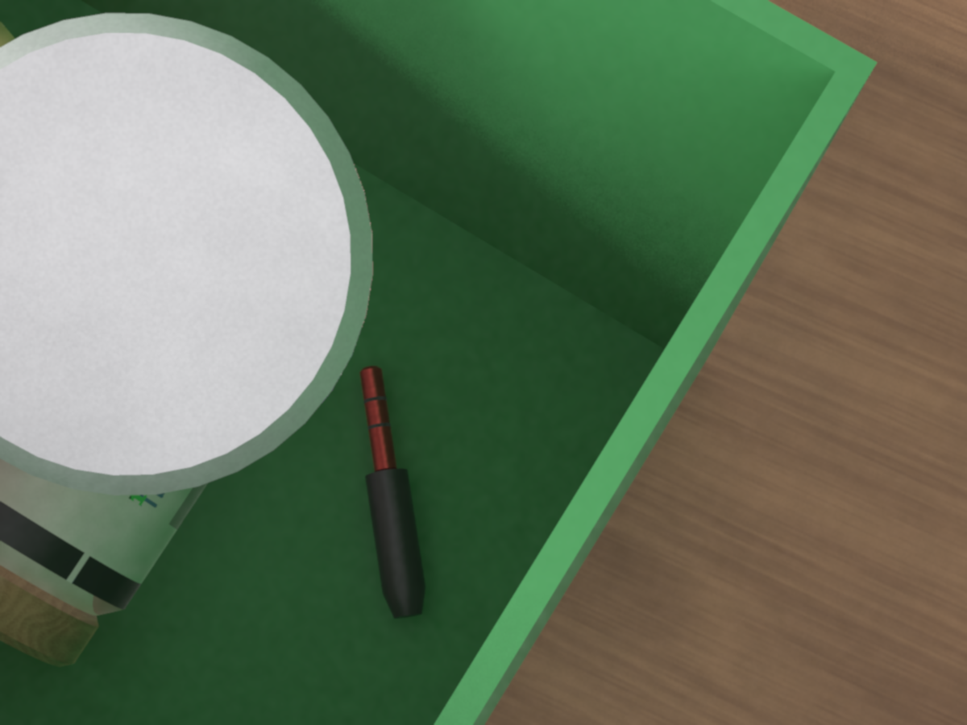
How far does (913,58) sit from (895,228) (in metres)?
0.053

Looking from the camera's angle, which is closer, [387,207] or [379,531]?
[379,531]

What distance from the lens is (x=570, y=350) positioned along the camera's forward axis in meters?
0.489

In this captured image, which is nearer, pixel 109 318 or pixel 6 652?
pixel 109 318

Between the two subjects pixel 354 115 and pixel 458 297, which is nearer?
pixel 354 115

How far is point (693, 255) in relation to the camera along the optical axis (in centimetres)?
40.0

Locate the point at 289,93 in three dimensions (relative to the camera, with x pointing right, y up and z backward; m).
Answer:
(-0.034, 0.047, -0.305)

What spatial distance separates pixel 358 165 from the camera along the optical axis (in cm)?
50.0

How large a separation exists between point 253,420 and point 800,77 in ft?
0.363

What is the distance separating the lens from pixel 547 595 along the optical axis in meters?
0.259

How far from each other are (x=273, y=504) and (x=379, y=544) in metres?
0.034

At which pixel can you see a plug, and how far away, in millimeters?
[391,507], 468 millimeters

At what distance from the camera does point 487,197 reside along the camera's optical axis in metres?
0.454

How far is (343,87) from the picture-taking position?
0.438 metres

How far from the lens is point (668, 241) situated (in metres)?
0.401

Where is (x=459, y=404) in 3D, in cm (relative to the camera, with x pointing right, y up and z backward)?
(-0.7, -1.2, -48.6)

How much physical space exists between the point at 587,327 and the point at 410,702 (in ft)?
0.377

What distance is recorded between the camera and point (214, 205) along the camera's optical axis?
30.3cm
